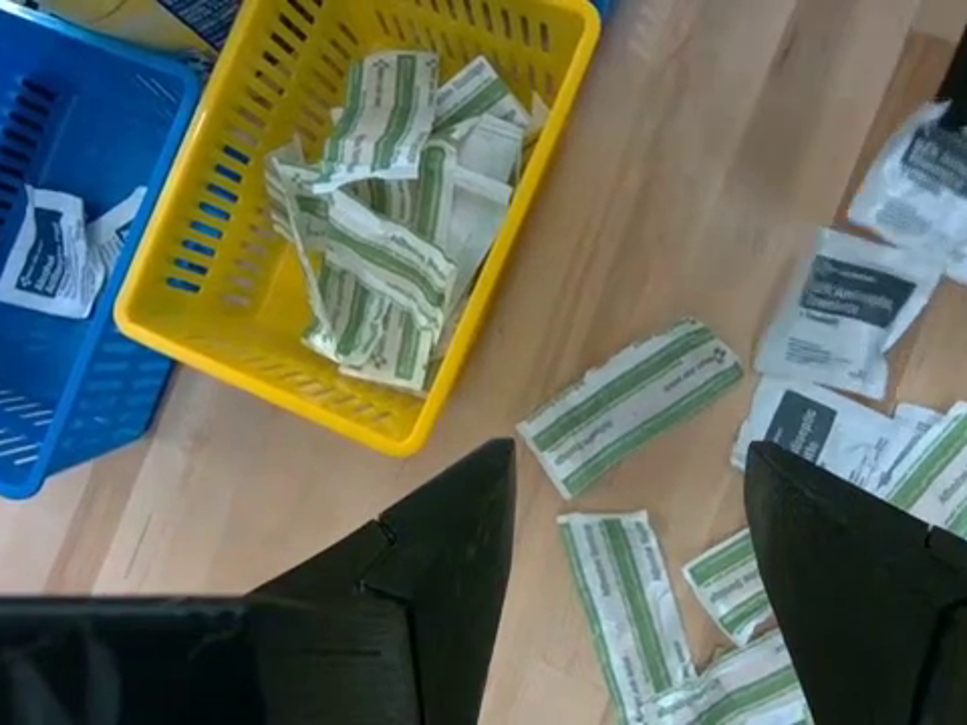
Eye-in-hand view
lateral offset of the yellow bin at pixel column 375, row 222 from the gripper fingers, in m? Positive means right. -0.075
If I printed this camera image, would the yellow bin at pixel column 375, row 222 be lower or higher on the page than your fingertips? higher
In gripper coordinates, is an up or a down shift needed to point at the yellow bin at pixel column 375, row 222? up
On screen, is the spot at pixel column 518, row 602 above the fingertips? no
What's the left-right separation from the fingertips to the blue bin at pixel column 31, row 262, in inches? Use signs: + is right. -9.4
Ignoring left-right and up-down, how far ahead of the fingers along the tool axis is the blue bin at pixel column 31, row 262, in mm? 170
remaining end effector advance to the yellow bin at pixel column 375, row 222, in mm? 113
